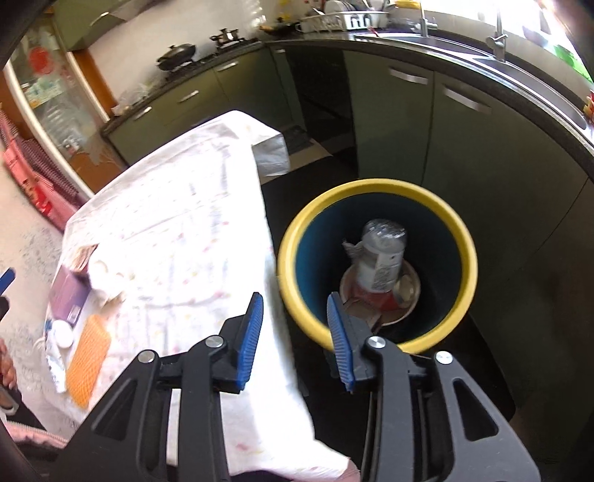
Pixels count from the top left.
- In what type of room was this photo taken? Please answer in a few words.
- A domestic kitchen.
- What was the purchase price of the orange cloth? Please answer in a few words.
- Cannot be determined from the photo.
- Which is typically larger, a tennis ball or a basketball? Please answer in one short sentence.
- A basketball is typically larger than a tennis ball.
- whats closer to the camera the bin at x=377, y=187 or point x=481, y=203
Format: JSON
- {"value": "bin at x=377, y=187"}
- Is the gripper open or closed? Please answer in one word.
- Open
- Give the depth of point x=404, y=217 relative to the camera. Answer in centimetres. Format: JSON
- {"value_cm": 29.5}
